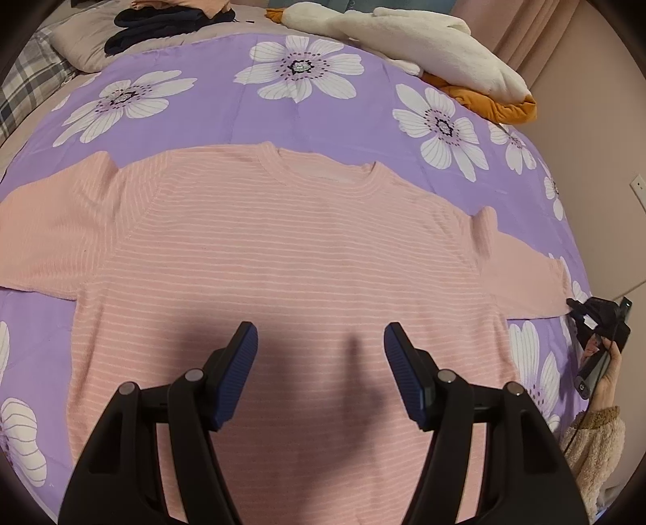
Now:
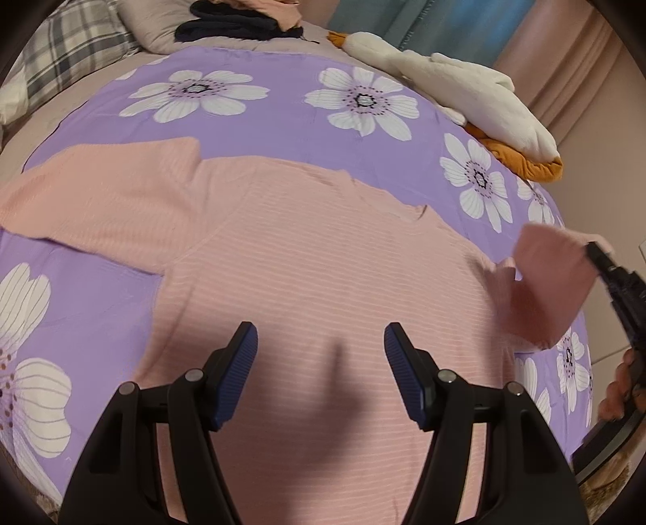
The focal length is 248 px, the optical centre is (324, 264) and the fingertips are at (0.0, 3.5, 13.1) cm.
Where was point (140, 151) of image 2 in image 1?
[61, 178]
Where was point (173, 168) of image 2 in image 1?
[85, 187]
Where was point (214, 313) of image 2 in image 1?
[122, 330]
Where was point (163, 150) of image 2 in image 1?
[77, 171]
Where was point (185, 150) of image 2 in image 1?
[95, 165]
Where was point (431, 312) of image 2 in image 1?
[386, 288]
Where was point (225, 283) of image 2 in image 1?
[130, 296]
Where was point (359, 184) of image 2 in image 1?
[286, 153]
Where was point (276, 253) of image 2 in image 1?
[181, 251]
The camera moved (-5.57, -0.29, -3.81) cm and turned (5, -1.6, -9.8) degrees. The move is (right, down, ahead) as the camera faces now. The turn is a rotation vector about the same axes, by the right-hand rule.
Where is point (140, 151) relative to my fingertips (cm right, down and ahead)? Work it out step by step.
Match in image 1: (61, 178)
Lens distortion: too large to triangulate
Depth by eye: about 18.1 cm
Right of the camera: about -18.7 cm
Down from the camera: about -11.5 cm
Offset = (right, down, depth) - fingertips = (-18.7, -11.5, 18.1) - (0.0, 3.5, 13.1) = (-18.7, -15.0, 5.0) cm
Between the fingers? no
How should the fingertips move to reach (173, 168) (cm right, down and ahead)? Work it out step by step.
Match in image 1: (85, 187)
Lens distortion: too large to triangulate
Depth by eye: about 18.3 cm
Right of the camera: about -13.7 cm
Down from the camera: about -8.7 cm
Offset = (right, down, depth) - fingertips = (-13.7, -8.7, 18.3) - (0.0, 3.5, 13.1) = (-13.7, -12.2, 5.2) cm
Between the fingers? no
